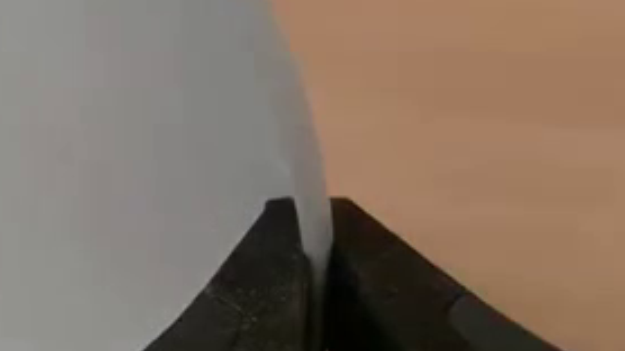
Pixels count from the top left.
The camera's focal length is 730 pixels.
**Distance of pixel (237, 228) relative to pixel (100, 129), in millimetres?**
29 mm

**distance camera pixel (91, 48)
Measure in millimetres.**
113 mm

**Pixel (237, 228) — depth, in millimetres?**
118 mm

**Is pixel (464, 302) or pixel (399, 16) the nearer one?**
pixel (464, 302)

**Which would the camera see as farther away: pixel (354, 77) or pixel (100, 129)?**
pixel (354, 77)

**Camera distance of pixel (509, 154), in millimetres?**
223 mm

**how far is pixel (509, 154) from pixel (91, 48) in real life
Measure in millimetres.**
144 mm

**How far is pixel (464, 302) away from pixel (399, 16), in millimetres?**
188 mm

